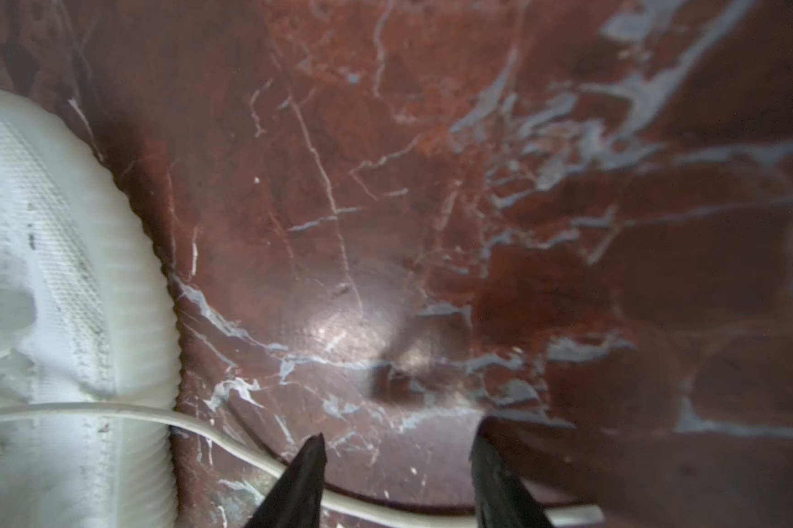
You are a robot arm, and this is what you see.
What distance lies between the sneaker and the tips of the gripper? I need it in cm.

12.8 centimeters in a straight line.

